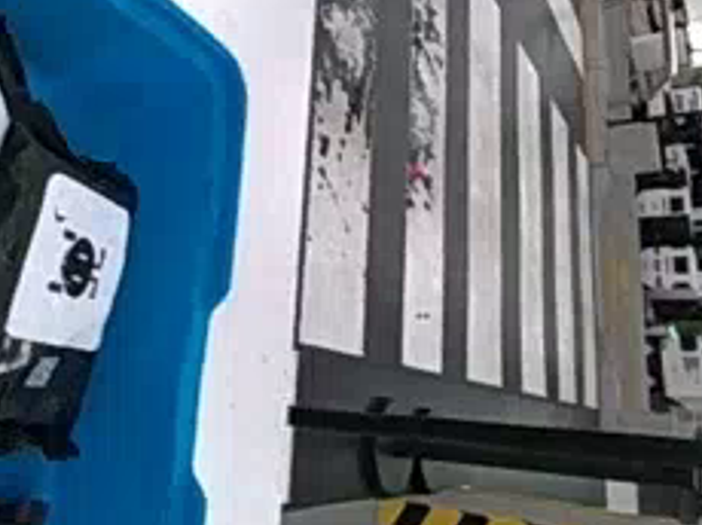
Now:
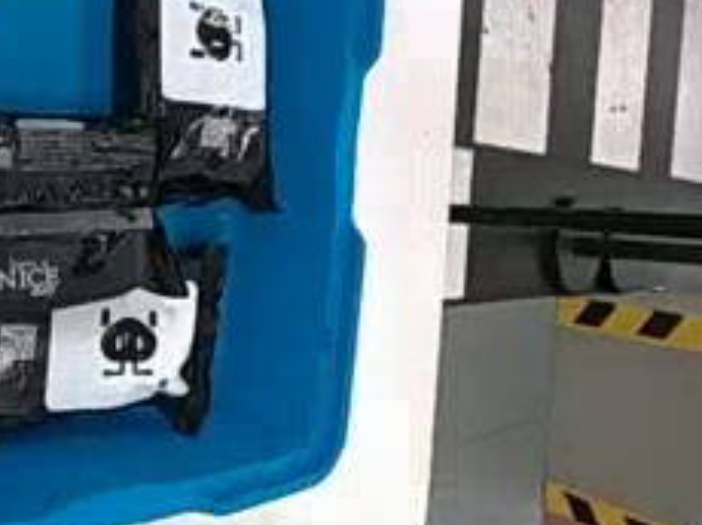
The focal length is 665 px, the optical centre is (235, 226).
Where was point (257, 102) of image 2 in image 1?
[93, 344]
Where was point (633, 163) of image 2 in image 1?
[436, 366]
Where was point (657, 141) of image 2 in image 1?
[455, 347]
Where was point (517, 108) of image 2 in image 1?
[337, 311]
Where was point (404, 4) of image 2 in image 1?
[248, 231]
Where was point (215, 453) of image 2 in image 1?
out of view
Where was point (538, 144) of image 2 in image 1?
[357, 346]
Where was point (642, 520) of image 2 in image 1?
out of view
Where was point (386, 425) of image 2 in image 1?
out of view
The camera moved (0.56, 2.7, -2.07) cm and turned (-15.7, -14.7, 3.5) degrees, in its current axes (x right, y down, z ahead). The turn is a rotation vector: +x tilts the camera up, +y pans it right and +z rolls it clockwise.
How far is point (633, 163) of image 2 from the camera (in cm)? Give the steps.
Match in image 1: (436, 366)
Lens distortion: small
Without the rotation = (436, 366) rotated by (15.7, 14.7, -3.5) degrees = (641, 167)
Parallax in x = 641 − 633 = 8 px, too small to triangulate
Depth ≈ 250.0 cm
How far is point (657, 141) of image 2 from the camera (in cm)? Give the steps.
Match in image 1: (455, 347)
Lens distortion: small
Without the rotation = (455, 347) rotated by (15.7, 14.7, -3.5) degrees = (666, 145)
Parallax in x = 666 − 657 = 9 px, too small to triangulate
Depth ≈ 263.8 cm
